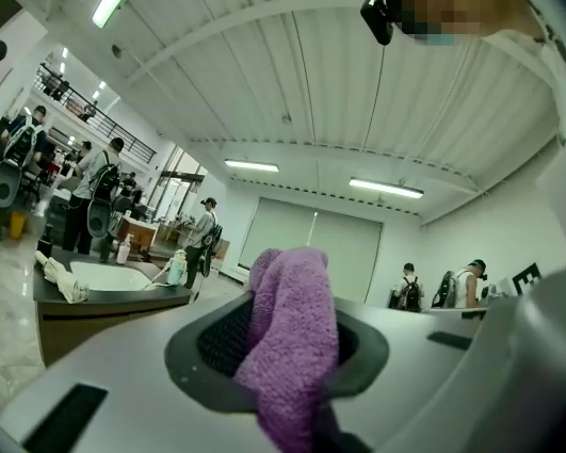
more remote of the surface at [369, 162] and the surface at [333, 176]: the surface at [333, 176]
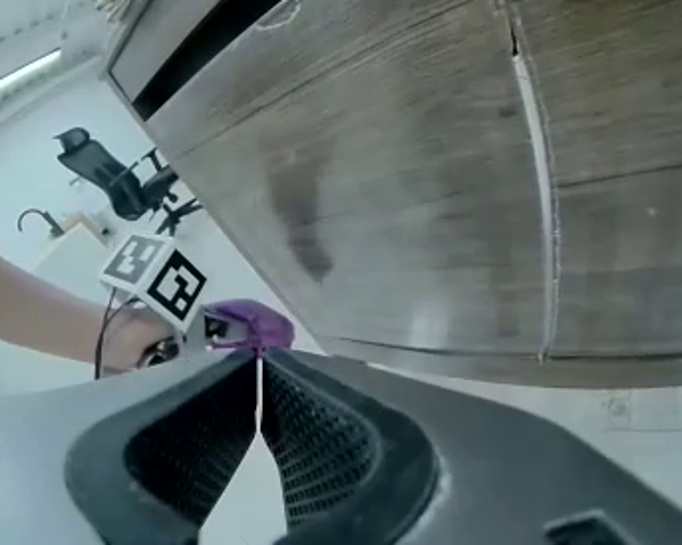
more remote of the surface at [289, 253] and the surface at [152, 114]: the surface at [289, 253]
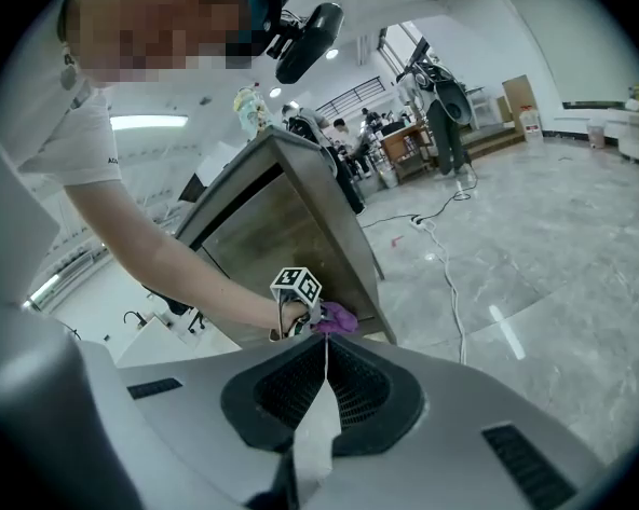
more remote of the surface at [398, 237] and the surface at [277, 143]: the surface at [398, 237]
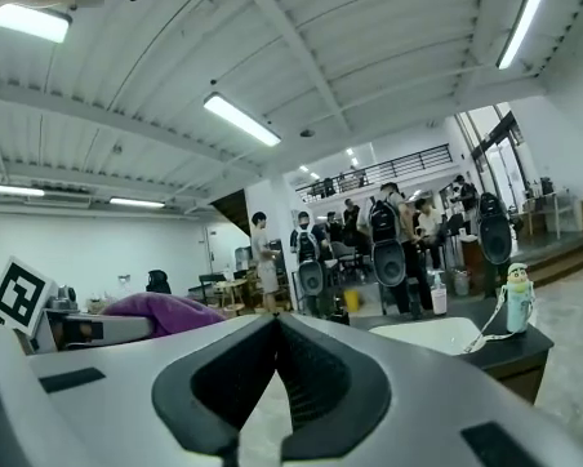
more remote of the surface at [221, 261] and the surface at [266, 183]: the surface at [221, 261]
